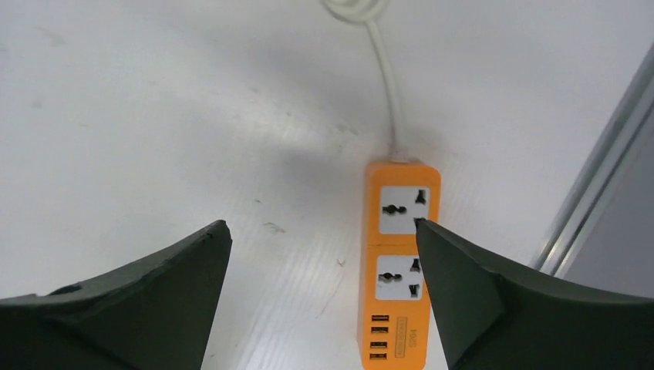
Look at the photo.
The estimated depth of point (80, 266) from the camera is 0.270 meters.
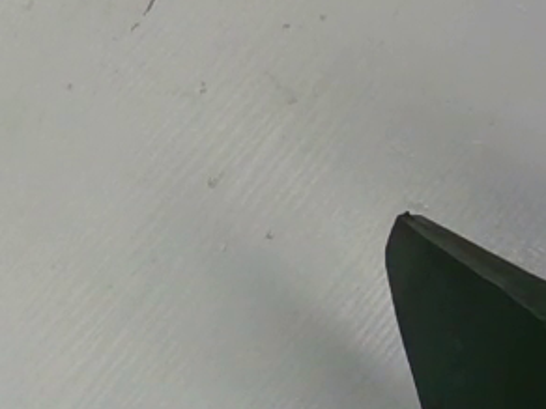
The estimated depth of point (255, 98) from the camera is 0.352 meters.
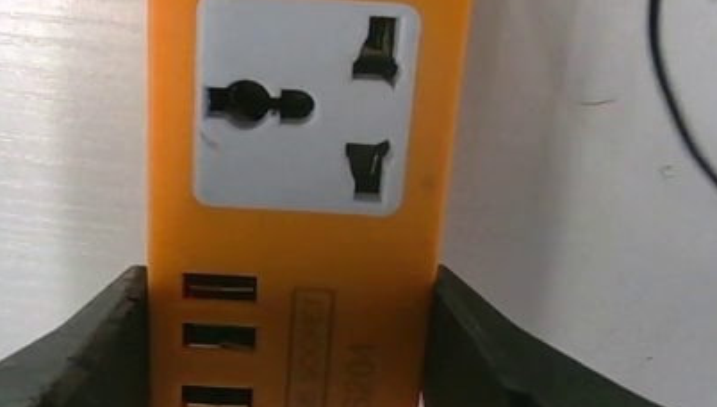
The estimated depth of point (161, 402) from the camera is 0.134 meters.
